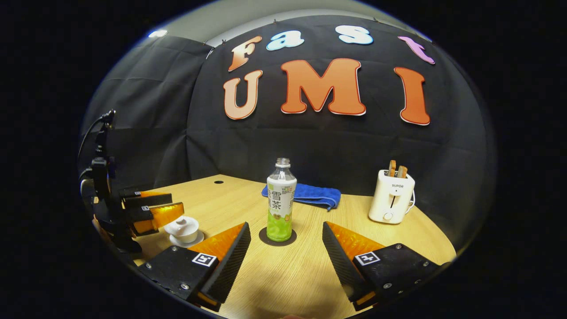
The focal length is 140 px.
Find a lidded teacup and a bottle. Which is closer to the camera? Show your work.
Lidded teacup: pixel (183, 228), depth: about 19.7 cm
Bottle: pixel (280, 201), depth: about 25.2 cm
Depths: 19.7 < 25.2
Closer to the camera: lidded teacup
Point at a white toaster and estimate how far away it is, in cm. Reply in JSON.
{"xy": [391, 197], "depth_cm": 28.8}
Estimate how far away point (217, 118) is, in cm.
72.6
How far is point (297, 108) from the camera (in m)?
0.534
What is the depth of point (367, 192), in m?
0.520
